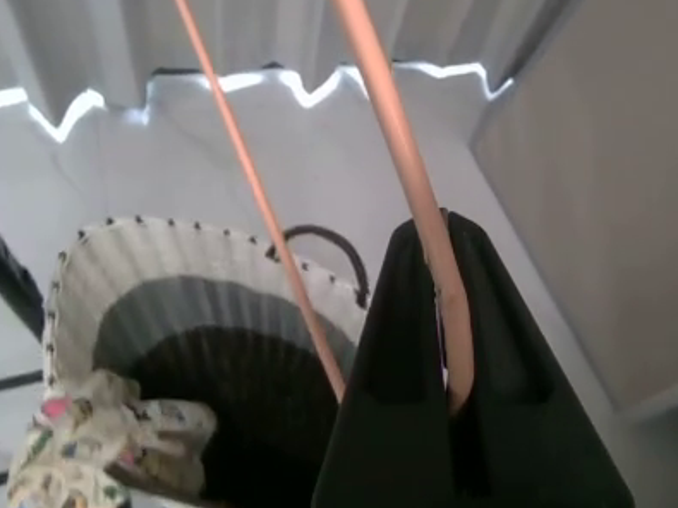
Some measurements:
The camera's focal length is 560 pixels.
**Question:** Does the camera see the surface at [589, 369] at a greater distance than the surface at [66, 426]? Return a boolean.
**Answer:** True

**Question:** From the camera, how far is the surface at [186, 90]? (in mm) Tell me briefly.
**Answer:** I'd say 1421 millimetres.

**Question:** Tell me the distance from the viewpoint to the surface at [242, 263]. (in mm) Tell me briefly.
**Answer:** That's 793 millimetres.

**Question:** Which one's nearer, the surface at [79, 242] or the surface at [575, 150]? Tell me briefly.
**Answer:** The surface at [79, 242] is in front.

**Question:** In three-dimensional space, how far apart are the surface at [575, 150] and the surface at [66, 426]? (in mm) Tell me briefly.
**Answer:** Looks like 1093 millimetres.

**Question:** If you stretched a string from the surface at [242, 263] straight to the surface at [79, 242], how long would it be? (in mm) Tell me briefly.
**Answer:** 204 millimetres

